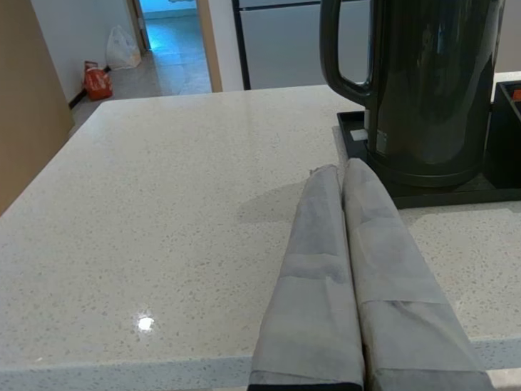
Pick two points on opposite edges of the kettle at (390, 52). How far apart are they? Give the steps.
True size: about 18.6 cm
Opposite edges: (320, 42), (493, 69)
Size in pixels = sqrt((493 - 320)^2 + (69 - 42)^2) = 175 px
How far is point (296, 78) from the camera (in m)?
2.09
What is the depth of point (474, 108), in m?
0.51
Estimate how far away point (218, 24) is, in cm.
203.9
